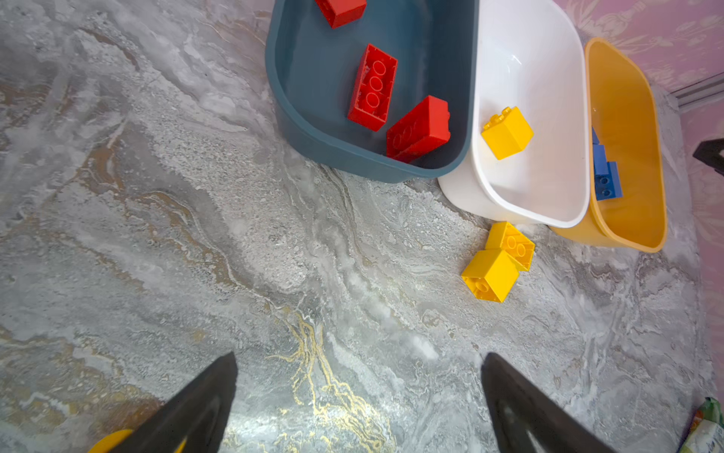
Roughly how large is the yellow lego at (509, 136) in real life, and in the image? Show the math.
Actual size ≈ 4.7 cm
Endpoints: (495, 115), (519, 151)
Size in the image = √((519 − 495)² + (151 − 115)²) = 43 px
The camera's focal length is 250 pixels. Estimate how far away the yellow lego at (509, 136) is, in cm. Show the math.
Distance = focal length × actual size / size in the image = 250 × 4.7 / 43 = 27.3 cm
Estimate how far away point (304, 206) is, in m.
0.217
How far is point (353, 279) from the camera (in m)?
0.226
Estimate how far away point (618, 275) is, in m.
0.387
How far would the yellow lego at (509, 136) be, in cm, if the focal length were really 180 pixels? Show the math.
Distance = focal length × actual size / size in the image = 180 × 4.7 / 43 = 19.7 cm
